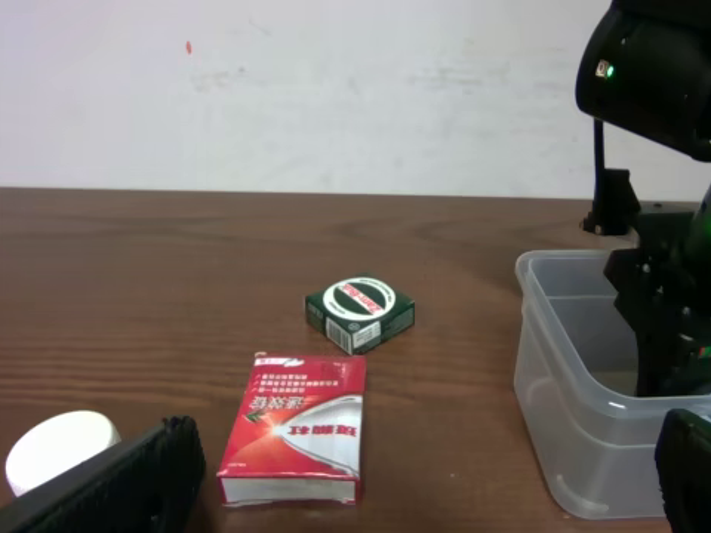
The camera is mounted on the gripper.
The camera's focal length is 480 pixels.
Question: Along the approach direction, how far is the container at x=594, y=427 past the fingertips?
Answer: 10.1 centimetres ahead.

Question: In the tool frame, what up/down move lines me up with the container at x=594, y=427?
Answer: The gripper should go 9.6 centimetres down.

